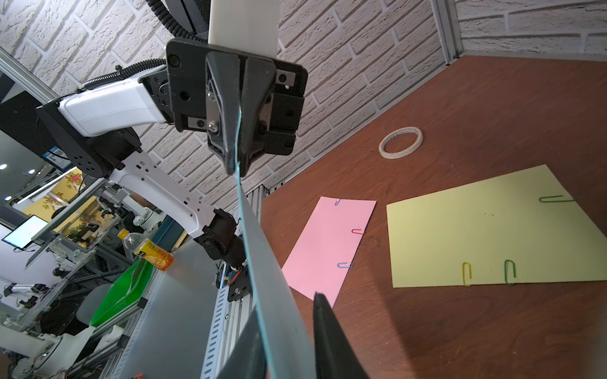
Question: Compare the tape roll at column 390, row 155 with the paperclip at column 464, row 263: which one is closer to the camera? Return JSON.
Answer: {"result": "paperclip"}

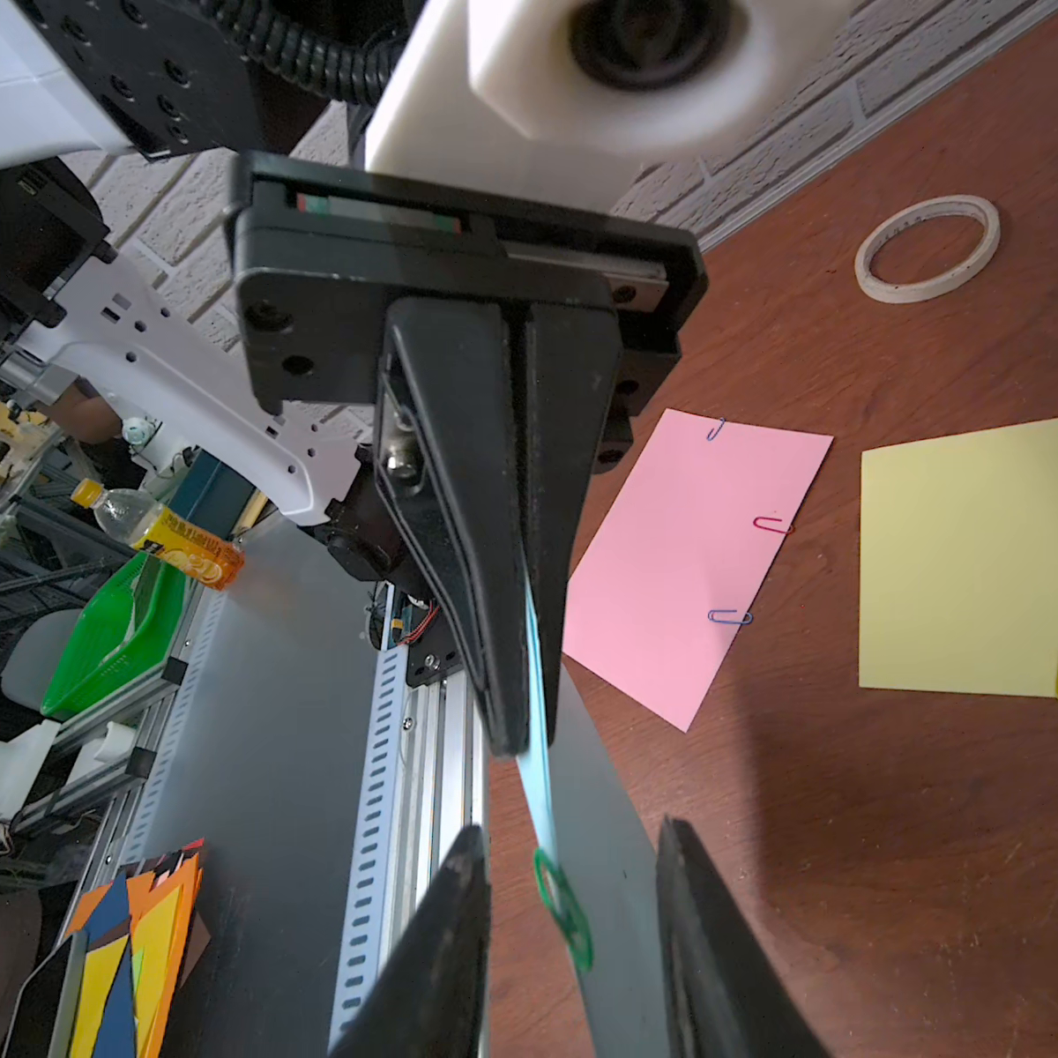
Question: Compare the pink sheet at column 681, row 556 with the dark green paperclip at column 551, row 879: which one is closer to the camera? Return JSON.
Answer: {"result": "dark green paperclip"}

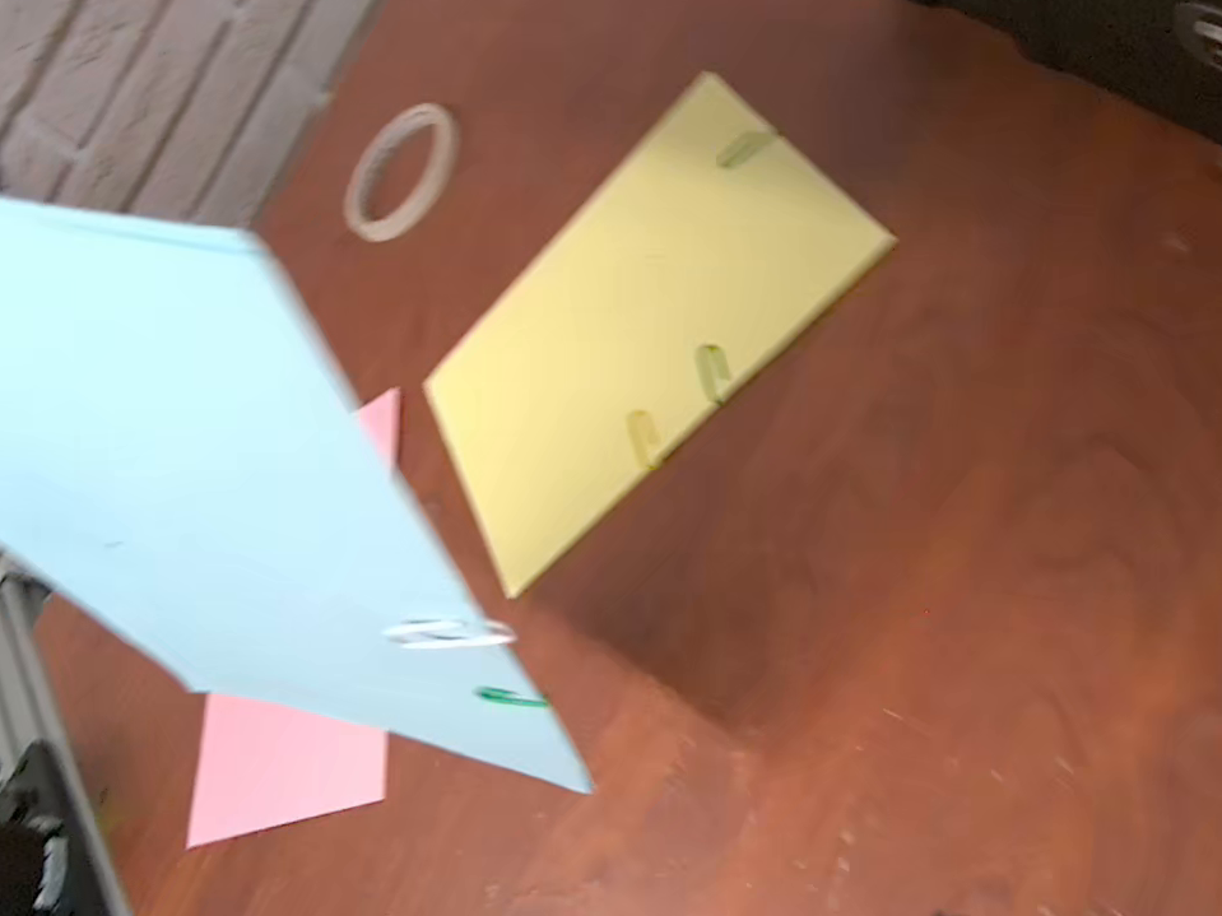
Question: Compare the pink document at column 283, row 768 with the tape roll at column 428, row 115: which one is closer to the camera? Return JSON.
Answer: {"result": "pink document"}

